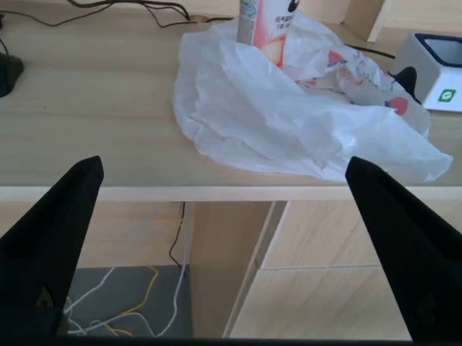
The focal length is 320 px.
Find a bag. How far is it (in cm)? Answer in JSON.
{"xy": [271, 119], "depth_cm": 23.6}
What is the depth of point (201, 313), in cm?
83.9
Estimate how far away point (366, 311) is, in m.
0.531
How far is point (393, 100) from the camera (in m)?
0.385
